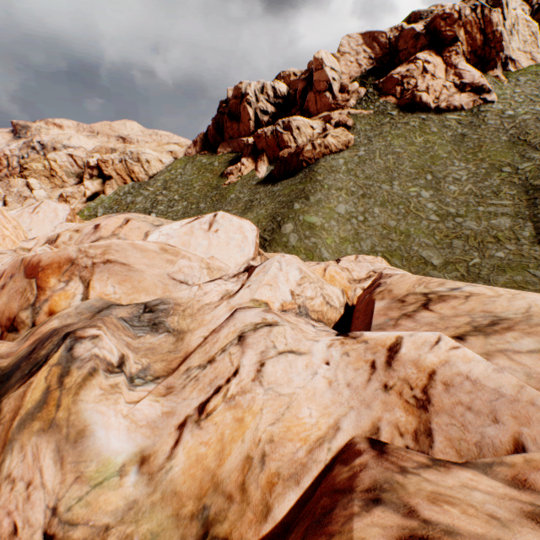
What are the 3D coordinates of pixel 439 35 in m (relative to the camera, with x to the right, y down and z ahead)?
(25.65, -35.63, 40.94)

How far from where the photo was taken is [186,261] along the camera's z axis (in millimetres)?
10625

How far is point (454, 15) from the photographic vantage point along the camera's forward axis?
39.8 m

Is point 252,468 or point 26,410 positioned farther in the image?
point 26,410

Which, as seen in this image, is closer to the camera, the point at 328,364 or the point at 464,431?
the point at 464,431

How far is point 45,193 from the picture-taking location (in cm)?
5069

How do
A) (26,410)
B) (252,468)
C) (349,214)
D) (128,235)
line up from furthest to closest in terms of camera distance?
(349,214)
(128,235)
(26,410)
(252,468)

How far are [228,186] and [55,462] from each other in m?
41.1

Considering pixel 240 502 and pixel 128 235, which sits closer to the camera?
pixel 240 502

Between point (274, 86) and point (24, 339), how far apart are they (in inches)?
2290

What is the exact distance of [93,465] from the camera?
4.88 metres

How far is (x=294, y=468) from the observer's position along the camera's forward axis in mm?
4500

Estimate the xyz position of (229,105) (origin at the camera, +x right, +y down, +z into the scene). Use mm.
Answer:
(-7924, -31777, 52281)

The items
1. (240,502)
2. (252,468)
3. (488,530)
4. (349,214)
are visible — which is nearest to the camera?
(488,530)

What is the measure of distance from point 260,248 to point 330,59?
3937cm

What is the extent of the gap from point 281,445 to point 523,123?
151 feet

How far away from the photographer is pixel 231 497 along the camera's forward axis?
4.39 m

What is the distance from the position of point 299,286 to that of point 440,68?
49350 millimetres

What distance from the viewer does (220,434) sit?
17.0ft

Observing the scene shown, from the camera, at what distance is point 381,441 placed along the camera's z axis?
14.9 ft

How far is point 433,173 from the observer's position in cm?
3038

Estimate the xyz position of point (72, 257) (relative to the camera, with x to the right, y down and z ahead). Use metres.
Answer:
(-6.50, -0.40, 8.87)

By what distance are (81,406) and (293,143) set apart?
43.6 metres
